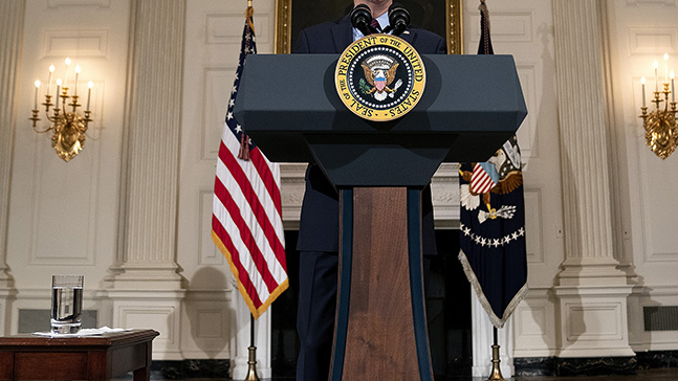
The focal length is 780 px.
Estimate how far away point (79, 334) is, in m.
2.227
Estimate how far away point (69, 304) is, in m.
2.191
